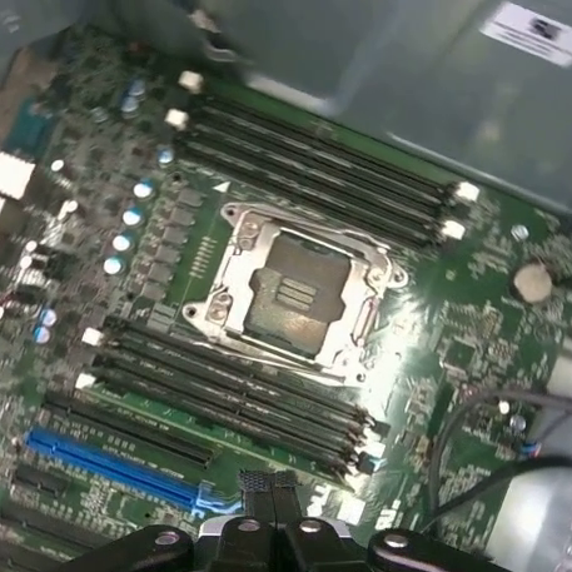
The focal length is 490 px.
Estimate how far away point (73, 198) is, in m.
0.256
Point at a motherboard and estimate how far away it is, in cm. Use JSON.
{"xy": [240, 284], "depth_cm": 25.0}
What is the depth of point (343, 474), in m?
0.250
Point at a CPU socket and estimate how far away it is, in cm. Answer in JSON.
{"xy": [299, 287], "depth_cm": 25.7}
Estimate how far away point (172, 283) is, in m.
0.257
